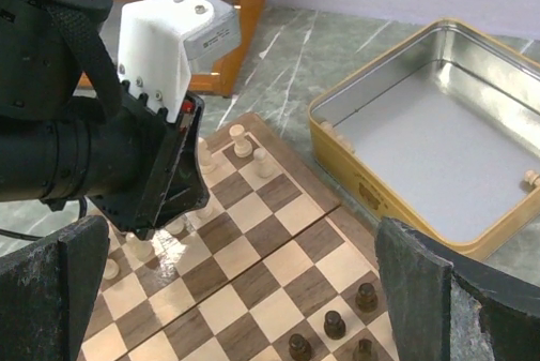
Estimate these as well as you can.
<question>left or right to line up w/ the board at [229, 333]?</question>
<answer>Left!</answer>
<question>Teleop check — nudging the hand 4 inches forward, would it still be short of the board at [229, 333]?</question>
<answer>no</answer>
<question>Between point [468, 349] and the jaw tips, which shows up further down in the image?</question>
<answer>Point [468, 349]</answer>
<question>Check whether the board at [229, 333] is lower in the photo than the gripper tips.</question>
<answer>Yes</answer>
